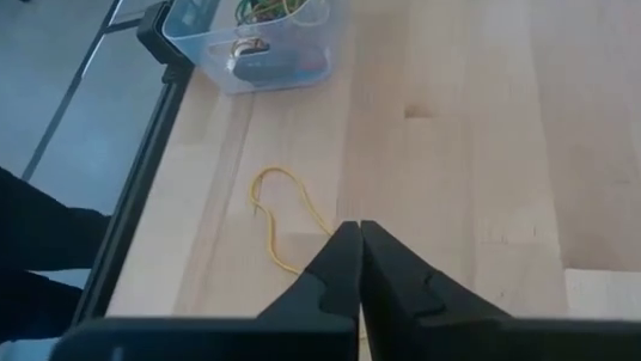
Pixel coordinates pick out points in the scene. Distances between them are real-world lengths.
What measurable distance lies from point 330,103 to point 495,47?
0.140 meters

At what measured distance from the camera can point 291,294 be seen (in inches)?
2.63

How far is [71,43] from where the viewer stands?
225.4 centimetres

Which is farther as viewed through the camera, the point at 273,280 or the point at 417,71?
the point at 417,71

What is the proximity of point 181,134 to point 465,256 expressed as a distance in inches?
11.12

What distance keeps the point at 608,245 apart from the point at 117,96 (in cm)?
203.6

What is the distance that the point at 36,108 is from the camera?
6.652 feet

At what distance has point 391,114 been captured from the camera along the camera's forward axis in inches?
12.27

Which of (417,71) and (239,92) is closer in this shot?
(417,71)

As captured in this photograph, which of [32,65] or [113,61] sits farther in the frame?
[32,65]

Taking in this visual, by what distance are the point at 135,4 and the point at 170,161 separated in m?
2.376

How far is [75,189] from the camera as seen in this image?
5.306ft

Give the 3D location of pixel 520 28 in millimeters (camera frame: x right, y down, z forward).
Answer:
(161, -123, 313)

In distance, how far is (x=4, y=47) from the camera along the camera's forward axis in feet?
8.251

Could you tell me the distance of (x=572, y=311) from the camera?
0.211m

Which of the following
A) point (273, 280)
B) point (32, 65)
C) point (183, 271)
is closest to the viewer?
point (273, 280)

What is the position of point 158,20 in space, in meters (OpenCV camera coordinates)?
(-0.165, -0.162, 0.391)

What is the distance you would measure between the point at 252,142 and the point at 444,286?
291mm

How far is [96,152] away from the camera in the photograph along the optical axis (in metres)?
1.694

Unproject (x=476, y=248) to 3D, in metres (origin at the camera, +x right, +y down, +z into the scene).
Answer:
(0.098, 0.042, 0.243)

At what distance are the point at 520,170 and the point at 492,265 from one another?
0.227 ft

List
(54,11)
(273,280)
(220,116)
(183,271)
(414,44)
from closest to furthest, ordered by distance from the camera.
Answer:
(273,280)
(183,271)
(414,44)
(220,116)
(54,11)

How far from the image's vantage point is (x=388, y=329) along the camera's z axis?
74 mm
